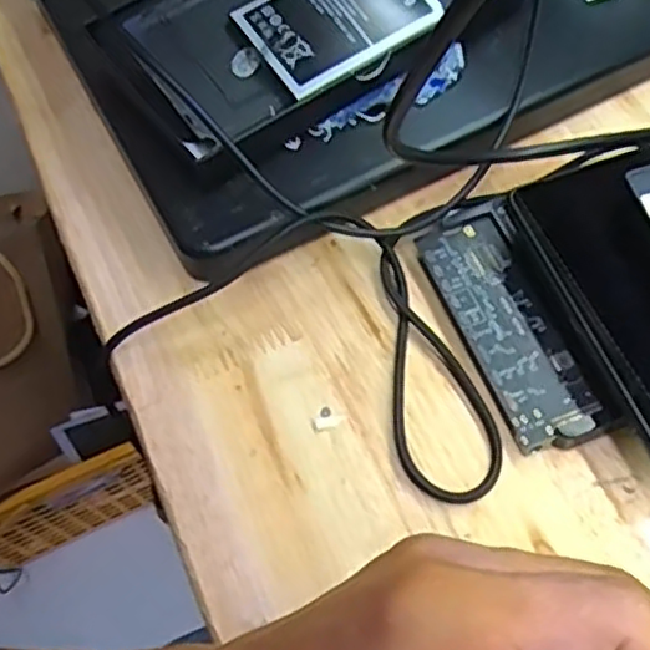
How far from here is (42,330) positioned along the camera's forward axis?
2.629 ft

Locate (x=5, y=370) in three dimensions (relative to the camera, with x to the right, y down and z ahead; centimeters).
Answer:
(-31.8, 4.5, 81.1)

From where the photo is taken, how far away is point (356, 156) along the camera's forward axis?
332 mm

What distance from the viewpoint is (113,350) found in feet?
1.041

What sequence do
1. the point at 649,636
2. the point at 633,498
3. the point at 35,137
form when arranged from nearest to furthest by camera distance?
1. the point at 649,636
2. the point at 633,498
3. the point at 35,137

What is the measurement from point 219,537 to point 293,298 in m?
0.100

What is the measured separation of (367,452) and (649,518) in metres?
0.099

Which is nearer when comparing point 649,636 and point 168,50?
point 649,636

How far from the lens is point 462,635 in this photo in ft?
0.565

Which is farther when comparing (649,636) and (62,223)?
(62,223)

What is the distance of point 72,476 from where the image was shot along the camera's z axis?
888 mm

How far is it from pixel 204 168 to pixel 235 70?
0.161 feet

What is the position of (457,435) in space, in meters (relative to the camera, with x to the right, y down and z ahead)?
(0.048, 0.040, 0.286)

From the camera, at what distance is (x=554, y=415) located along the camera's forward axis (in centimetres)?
27.8

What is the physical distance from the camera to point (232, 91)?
1.095 feet

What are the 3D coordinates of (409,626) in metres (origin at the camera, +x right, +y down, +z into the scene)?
(0.019, 0.066, 0.174)

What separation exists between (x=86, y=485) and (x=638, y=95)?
2.456ft

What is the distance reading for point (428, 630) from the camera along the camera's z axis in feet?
0.567

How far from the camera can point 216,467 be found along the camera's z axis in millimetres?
291

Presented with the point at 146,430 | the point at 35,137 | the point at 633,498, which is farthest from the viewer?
the point at 35,137

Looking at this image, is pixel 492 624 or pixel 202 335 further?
pixel 202 335

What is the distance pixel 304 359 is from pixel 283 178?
77 mm
